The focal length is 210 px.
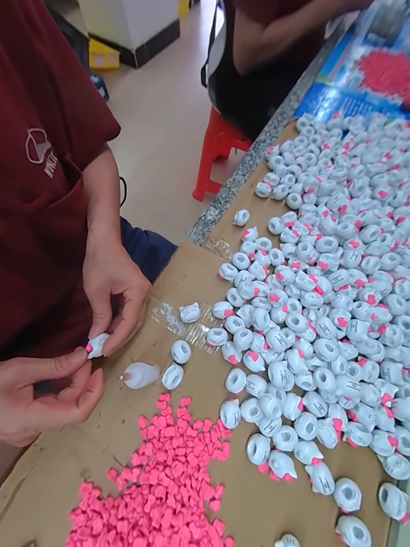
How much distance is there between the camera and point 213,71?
2.273ft

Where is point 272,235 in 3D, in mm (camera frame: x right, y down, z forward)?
(106, -60, 325)

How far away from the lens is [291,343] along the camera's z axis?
0.818 feet

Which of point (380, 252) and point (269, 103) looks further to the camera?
point (269, 103)

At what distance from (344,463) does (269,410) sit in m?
0.121

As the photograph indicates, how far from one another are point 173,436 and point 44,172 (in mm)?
298

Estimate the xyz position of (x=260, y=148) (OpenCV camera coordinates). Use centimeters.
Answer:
(10.6, -24.0, 39.8)

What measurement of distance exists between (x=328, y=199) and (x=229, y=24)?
1.863 ft

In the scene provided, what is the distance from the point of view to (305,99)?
0.449 metres

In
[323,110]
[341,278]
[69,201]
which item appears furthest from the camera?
[323,110]

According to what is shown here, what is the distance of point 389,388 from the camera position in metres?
0.239

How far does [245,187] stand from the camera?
36.4 cm

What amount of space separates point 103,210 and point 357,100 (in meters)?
0.570

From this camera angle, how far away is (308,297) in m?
0.257

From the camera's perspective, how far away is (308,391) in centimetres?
24.0

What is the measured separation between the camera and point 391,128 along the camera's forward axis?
0.391m

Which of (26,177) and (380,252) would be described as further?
(380,252)

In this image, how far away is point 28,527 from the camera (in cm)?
19.6

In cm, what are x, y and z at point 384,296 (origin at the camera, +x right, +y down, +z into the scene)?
(22.7, 2.9, 26.3)

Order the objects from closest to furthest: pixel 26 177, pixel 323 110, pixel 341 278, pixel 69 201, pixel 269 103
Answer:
pixel 26 177 < pixel 69 201 < pixel 341 278 < pixel 323 110 < pixel 269 103

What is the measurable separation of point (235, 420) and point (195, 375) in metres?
0.063

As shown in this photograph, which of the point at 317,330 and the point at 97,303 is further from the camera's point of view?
the point at 317,330

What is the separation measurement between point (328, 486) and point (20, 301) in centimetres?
36.7
